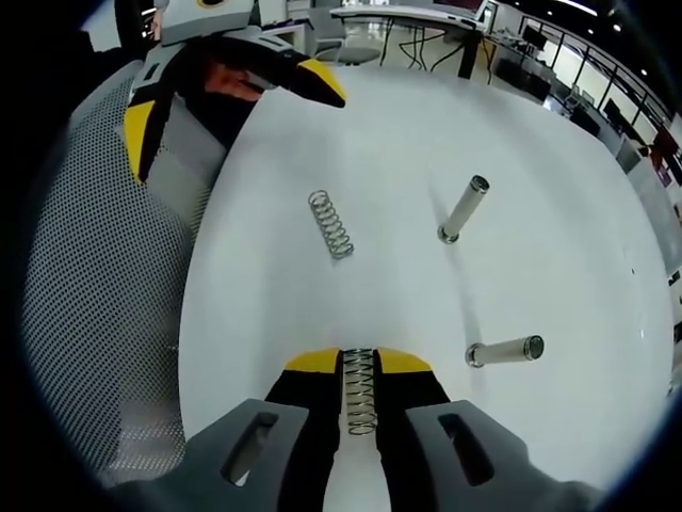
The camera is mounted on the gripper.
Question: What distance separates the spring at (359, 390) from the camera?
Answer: ~10.7 centimeters

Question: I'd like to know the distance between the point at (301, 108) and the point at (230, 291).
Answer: ~24.2 centimeters

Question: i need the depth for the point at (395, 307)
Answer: ~13.3 centimeters

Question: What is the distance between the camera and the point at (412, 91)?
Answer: ~28.5 centimeters

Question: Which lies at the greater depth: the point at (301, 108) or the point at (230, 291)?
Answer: the point at (301, 108)

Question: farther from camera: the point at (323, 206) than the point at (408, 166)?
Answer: no

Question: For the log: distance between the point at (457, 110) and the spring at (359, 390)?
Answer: ~35.9 centimeters

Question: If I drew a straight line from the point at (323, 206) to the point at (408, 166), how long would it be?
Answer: ~8.9 centimeters

